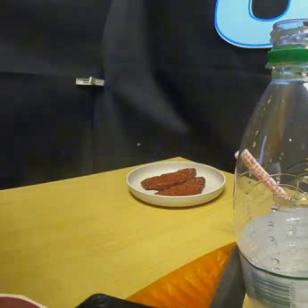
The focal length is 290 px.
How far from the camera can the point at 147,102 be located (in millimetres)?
965

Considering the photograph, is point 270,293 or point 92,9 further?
point 92,9

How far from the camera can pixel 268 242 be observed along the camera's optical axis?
0.097 meters

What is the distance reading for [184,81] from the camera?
813 millimetres

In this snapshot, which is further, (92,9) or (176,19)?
(92,9)

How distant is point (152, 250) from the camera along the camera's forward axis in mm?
387

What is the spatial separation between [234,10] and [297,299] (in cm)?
72.5

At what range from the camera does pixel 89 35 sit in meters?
1.017

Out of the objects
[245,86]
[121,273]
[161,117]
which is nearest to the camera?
[121,273]

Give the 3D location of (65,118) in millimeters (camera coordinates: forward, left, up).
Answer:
(1064, 345, 129)

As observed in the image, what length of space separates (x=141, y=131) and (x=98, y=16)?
0.524 m

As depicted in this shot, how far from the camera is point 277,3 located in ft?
1.739

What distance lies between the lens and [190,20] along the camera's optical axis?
759 mm

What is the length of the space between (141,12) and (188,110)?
0.471 meters

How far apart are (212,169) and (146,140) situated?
41.5cm

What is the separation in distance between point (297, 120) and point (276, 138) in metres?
0.010

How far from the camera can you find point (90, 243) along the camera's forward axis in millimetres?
442

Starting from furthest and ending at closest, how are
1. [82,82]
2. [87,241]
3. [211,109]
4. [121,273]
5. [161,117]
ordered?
[82,82] > [161,117] > [211,109] > [87,241] > [121,273]

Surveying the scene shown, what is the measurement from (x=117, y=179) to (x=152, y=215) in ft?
0.994

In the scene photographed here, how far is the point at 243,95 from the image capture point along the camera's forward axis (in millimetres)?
655

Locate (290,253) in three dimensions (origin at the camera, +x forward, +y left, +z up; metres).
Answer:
(0.091, -0.044, -0.042)

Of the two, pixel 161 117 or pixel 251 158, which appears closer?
pixel 251 158

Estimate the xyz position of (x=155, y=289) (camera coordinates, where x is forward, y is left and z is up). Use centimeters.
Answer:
(11.1, 0.6, -6.2)
